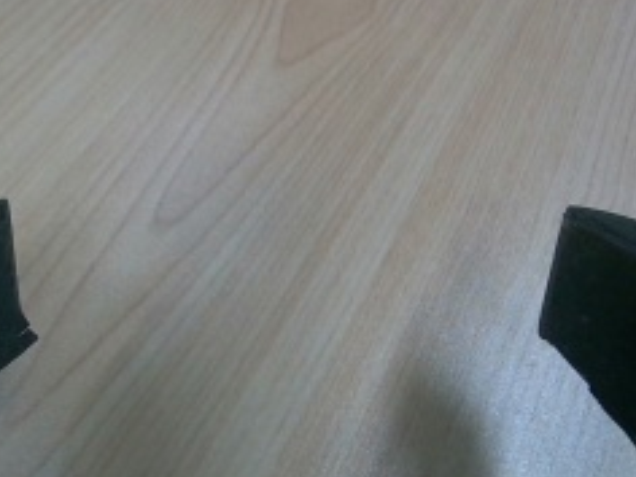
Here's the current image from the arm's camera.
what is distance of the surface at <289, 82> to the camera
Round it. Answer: 0.15 m
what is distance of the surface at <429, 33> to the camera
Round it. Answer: 0.17 m
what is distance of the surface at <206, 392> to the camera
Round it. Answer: 0.11 m
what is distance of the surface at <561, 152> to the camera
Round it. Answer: 0.15 m
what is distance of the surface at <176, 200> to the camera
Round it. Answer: 0.13 m
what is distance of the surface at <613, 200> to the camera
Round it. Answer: 0.15 m
